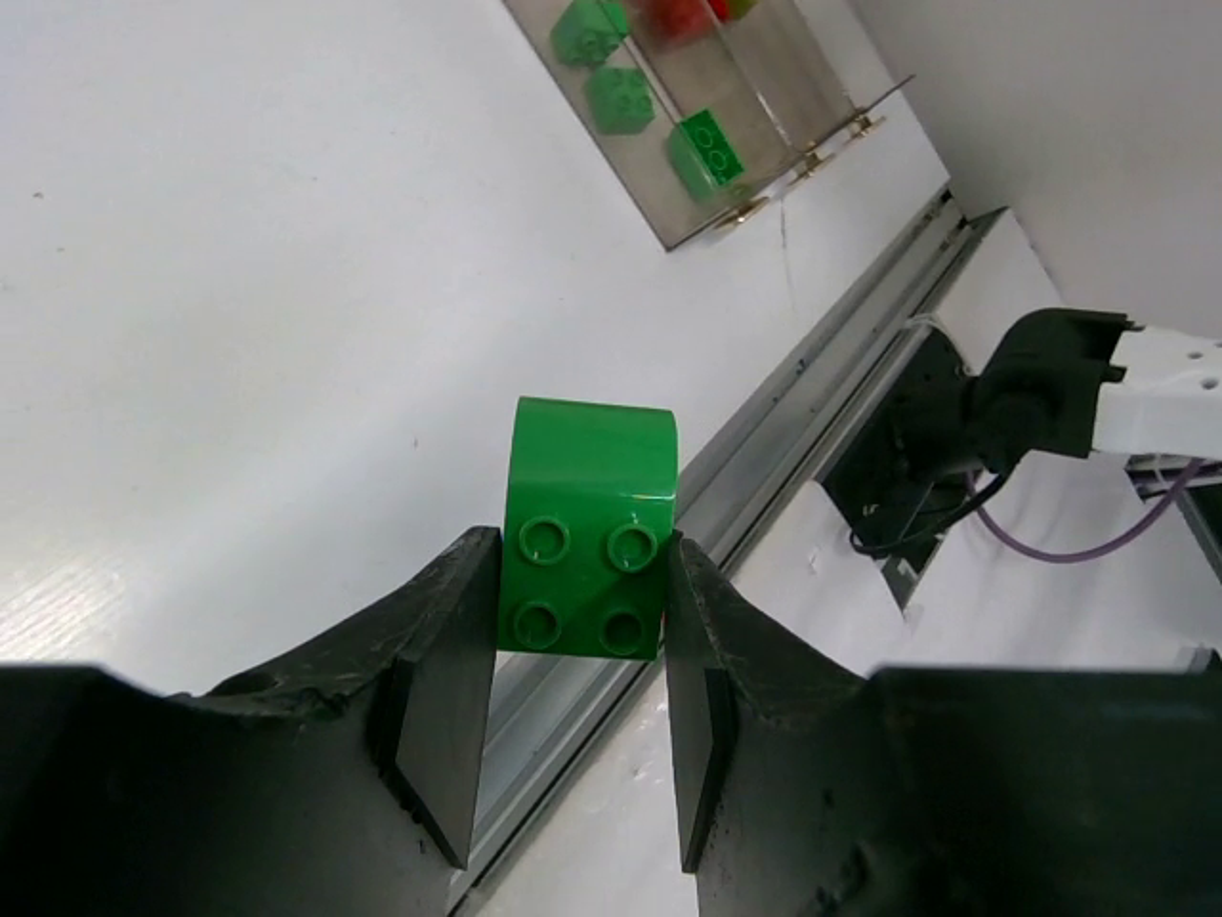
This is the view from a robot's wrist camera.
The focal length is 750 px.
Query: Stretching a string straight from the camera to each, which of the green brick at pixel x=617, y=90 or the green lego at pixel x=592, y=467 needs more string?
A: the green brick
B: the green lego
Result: A: the green brick
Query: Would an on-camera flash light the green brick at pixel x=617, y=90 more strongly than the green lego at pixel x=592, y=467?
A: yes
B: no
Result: B: no
